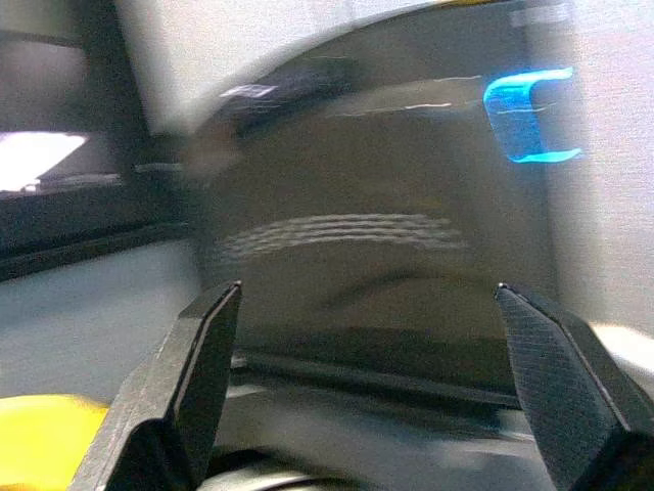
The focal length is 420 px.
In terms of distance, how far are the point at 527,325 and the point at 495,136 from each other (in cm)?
18.7

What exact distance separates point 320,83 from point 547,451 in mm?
305

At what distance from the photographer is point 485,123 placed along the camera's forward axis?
0.842 feet

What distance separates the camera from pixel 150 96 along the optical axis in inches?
34.14

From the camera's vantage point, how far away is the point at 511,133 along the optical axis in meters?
0.249

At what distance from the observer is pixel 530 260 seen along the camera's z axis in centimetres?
24.8

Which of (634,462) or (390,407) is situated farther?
(390,407)

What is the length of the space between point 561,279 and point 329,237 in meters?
0.178

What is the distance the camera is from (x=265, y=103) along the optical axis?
0.374 metres

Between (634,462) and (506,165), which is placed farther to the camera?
(506,165)

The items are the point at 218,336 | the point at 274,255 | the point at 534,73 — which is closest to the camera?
the point at 218,336

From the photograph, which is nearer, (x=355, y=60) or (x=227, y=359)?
(x=227, y=359)

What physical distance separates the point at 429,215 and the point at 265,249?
0.570ft

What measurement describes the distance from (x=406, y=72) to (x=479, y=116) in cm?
6.3

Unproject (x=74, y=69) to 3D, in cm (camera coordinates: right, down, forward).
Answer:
(-48.7, -33.0, 79.3)

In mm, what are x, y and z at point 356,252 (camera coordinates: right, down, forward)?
(24, 9, 340)

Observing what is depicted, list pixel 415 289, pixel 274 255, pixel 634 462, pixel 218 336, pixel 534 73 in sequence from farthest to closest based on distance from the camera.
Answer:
1. pixel 274 255
2. pixel 415 289
3. pixel 534 73
4. pixel 218 336
5. pixel 634 462

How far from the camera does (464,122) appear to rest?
26.4 cm

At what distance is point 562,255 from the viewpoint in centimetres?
23.7

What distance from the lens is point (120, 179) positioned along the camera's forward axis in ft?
2.671

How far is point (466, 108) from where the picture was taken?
0.263 m

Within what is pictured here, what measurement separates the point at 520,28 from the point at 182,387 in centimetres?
27.3

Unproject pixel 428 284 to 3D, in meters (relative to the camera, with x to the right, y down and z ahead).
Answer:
(0.074, 0.032, 0.303)
